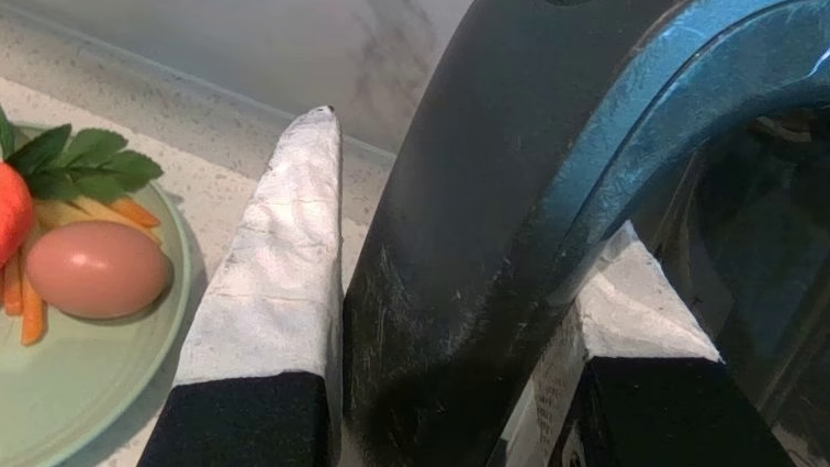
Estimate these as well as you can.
Suppose the green plate @ <41, 396> gets flicked horizontally so it leaves the picture as soon as possible. Does it go left or right? Left
If someone looks at this photo as it is, which side, right or left, should they search for the egg @ <94, 264>? Left
